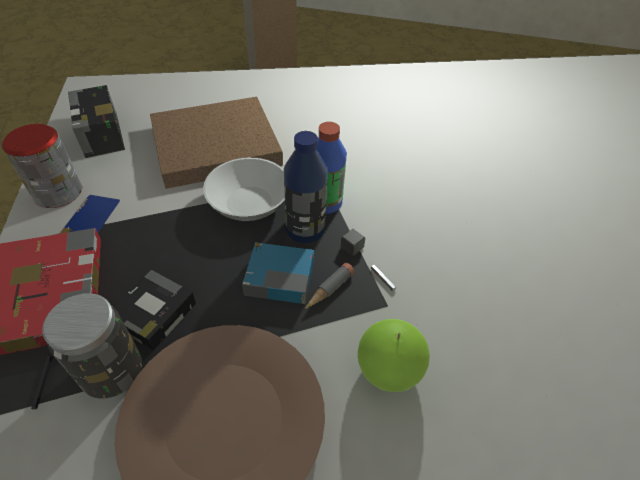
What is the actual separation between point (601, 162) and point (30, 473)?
962 millimetres

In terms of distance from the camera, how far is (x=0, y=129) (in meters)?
2.343

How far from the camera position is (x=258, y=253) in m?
0.649

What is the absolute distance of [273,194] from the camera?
2.477ft

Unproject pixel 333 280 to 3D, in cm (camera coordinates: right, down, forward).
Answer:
(1.8, 5.5, 63.2)

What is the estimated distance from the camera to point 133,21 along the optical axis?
316.1 centimetres

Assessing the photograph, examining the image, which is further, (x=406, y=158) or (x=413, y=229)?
(x=406, y=158)

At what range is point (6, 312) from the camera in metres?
0.577

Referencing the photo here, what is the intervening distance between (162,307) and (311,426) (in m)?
0.235

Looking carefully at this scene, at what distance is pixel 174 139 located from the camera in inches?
31.68

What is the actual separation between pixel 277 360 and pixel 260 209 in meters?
0.264

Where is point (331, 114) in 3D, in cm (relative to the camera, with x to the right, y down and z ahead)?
(2.3, -24.6, 92.2)

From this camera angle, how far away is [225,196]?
75.0 centimetres

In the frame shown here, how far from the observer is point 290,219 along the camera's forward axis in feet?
2.211

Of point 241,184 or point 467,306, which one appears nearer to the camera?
point 467,306

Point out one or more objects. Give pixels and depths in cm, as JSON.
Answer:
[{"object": "bottle", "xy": [305, 190], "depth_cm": 62.0}, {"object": "can", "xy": [42, 165], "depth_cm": 67.2}]

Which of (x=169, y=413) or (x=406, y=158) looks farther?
(x=406, y=158)

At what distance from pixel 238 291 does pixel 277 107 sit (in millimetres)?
445
